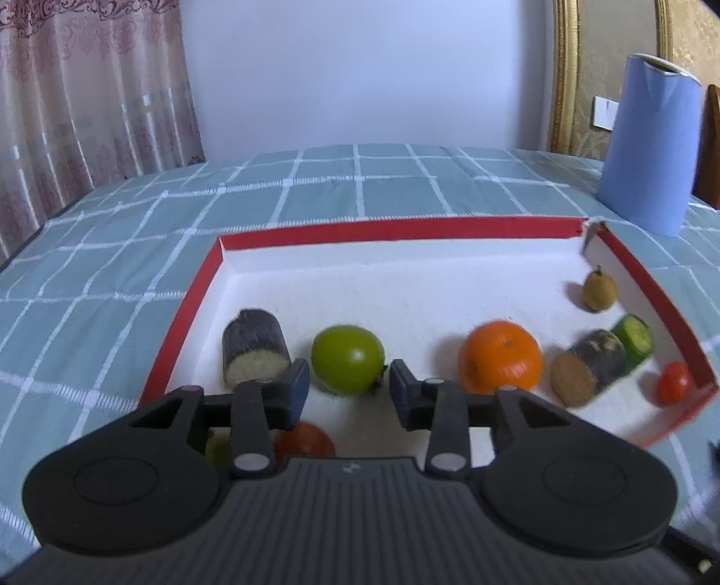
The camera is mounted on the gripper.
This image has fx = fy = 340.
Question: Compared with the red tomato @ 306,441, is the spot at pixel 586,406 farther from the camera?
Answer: yes

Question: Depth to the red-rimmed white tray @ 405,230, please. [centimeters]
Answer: Seen from the camera, the red-rimmed white tray @ 405,230 lies at a depth of 24.0 cm.

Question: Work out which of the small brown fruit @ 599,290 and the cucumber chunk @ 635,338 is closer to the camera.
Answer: Of the cucumber chunk @ 635,338 and the small brown fruit @ 599,290, the one nearer the lens is the cucumber chunk.

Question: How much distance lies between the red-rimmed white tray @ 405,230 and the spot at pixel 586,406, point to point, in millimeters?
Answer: The red-rimmed white tray @ 405,230 and the spot at pixel 586,406 are 170 mm apart.

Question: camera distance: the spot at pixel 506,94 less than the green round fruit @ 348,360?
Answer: no

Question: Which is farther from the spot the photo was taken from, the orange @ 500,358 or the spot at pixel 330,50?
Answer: Measured from the camera, the farther of the orange @ 500,358 and the spot at pixel 330,50 is the spot at pixel 330,50.

